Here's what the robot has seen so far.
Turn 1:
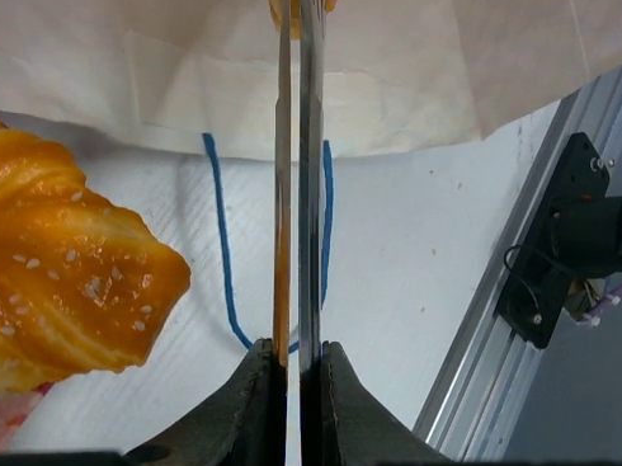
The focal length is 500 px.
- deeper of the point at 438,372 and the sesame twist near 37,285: The point at 438,372
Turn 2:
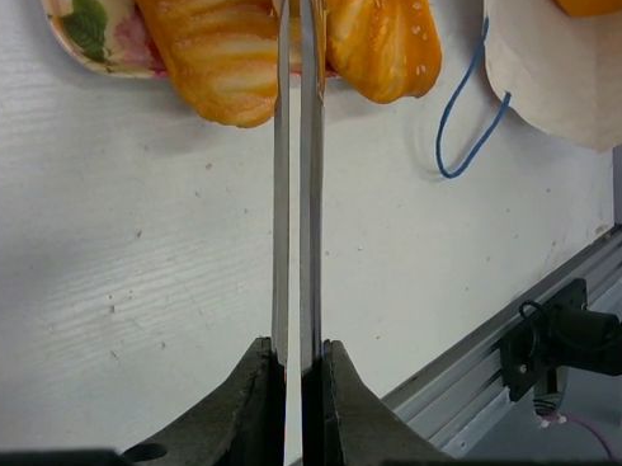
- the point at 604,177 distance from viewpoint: 65.2 centimeters
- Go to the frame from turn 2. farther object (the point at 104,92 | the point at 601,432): The point at 601,432
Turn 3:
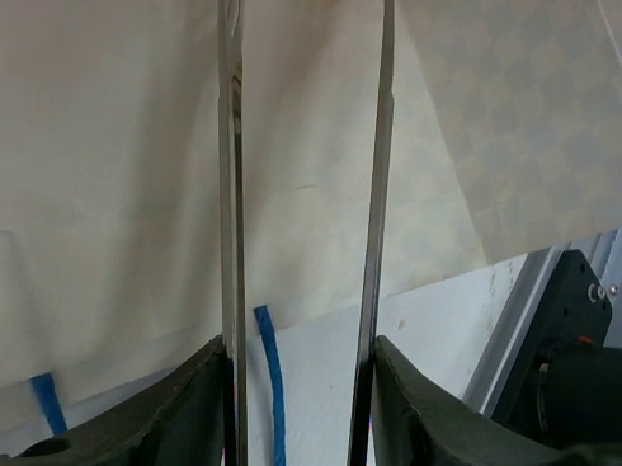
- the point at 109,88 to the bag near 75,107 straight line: 1.4 centimeters
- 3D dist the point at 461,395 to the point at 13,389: 21.3 centimeters
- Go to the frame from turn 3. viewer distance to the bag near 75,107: 16.9 centimeters
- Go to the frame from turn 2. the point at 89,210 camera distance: 22.1 centimeters
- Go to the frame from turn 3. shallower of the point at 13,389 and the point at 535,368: The point at 13,389
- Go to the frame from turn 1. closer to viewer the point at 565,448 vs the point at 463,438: The point at 463,438
